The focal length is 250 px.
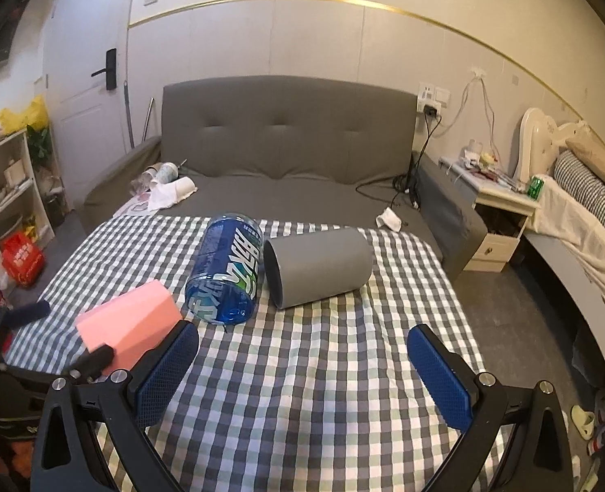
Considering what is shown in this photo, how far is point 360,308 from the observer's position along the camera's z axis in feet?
0.86

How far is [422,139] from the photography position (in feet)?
3.40

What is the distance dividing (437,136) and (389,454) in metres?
1.33

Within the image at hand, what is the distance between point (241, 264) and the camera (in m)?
0.23

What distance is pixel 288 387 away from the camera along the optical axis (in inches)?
7.27

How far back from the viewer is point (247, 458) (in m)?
0.13

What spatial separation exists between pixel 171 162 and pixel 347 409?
4.004 feet

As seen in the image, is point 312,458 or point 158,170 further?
point 158,170

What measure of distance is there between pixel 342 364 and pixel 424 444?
4.40 inches

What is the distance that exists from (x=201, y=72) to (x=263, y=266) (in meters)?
1.15

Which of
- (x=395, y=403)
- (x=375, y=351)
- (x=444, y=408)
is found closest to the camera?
(x=444, y=408)

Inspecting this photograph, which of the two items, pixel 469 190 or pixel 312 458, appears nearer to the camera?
pixel 312 458

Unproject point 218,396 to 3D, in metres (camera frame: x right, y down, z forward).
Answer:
(-0.071, 0.126, 0.176)

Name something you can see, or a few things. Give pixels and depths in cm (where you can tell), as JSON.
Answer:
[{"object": "bedside table", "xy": [504, 206], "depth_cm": 86.4}, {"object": "bed", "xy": [589, 230]}, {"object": "grey sofa", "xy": [288, 148], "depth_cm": 101.9}, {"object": "grey cup", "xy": [318, 267], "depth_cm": 23.6}, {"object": "blue plastic bottle", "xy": [227, 269], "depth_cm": 20.6}]

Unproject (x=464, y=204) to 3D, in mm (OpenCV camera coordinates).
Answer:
(546, -145, 715)

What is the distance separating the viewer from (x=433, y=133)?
1059 millimetres

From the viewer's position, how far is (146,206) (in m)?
0.82

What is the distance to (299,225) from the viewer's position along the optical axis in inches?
15.42
